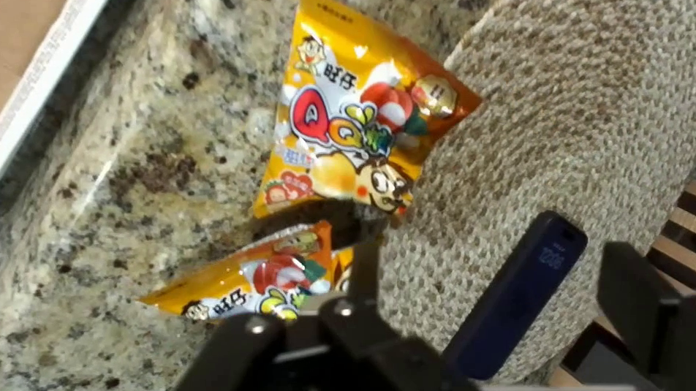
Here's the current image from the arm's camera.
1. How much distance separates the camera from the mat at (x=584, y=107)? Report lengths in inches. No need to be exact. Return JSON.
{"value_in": 15}
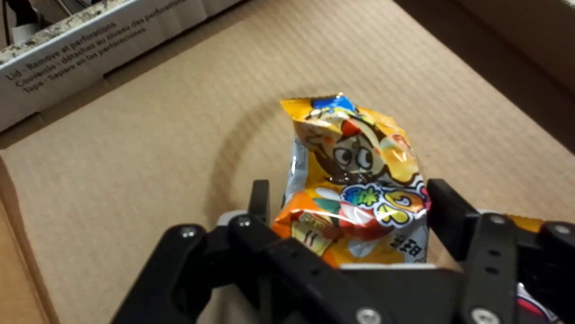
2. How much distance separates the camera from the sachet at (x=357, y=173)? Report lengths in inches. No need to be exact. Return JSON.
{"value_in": 6}
